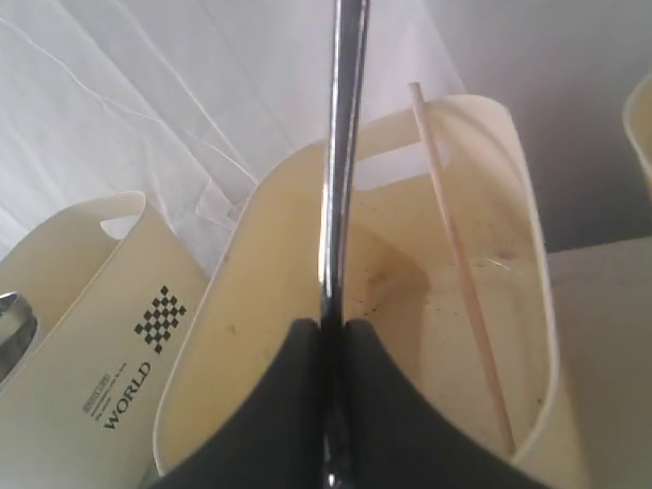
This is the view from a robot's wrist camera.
**Question:** Estimate the camera's range to the triangle bin seen at (248, 233).
**Answer:** Approximately 33.3 centimetres

**Question:** Estimate how far from the lens the spot at (231, 473) is.
**Answer:** Approximately 6.6 centimetres

**Question:** What is the depth value of the spot at (81, 119)?
**Answer:** Approximately 50.5 centimetres

**Question:** What is the Euclidean distance between the triangle bin seen at (248, 233) and the spot at (300, 263)?
**Answer:** Approximately 5.8 centimetres

**Question:** Please identify which of the spot at (250, 69) and the spot at (489, 410) is nearest the camera.
**Answer:** The spot at (489, 410)

**Question:** The spot at (401, 101) to the spot at (53, 109), how far?
**Answer:** Approximately 34.2 centimetres

**Question:** Identify the one closer to the camera: the spot at (53, 109) or the spot at (300, 263).
**Answer:** The spot at (300, 263)

